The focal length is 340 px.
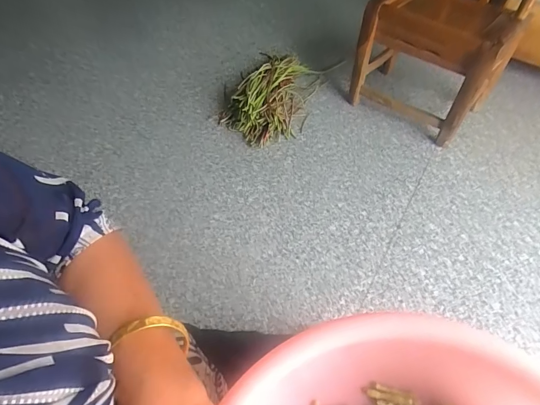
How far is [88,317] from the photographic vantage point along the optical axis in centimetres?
21.1

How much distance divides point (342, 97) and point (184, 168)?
0.608 m

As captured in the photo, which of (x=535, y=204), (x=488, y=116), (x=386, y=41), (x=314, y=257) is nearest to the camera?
(x=314, y=257)

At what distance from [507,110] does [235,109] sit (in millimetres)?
917

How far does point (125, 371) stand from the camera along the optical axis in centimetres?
21.5

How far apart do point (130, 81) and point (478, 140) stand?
1191 millimetres

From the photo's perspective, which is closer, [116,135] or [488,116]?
[116,135]

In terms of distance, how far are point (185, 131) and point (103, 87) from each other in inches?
13.98

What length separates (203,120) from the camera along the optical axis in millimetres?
1069

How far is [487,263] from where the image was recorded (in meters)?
0.810

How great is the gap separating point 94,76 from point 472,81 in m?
1.181

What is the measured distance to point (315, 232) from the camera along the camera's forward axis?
85.1 centimetres

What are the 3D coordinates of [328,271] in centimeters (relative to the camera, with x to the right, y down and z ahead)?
(13.6, 16.2, 79.5)

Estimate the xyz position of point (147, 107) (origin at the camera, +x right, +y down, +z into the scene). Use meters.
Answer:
(-0.394, -0.304, 1.090)

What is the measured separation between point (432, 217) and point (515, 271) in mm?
216

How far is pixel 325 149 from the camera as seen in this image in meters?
1.025

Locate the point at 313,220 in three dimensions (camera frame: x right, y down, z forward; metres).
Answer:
(0.110, 0.047, 0.870)

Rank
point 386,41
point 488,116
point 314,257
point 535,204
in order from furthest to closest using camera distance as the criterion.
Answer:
point 488,116 > point 386,41 > point 535,204 > point 314,257

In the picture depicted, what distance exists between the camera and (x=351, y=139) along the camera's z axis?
1057 millimetres

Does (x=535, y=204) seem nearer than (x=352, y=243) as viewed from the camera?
No

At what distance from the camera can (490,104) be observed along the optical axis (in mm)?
1164

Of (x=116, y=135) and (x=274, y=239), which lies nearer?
(x=274, y=239)

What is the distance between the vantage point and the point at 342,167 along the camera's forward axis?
98.2 centimetres
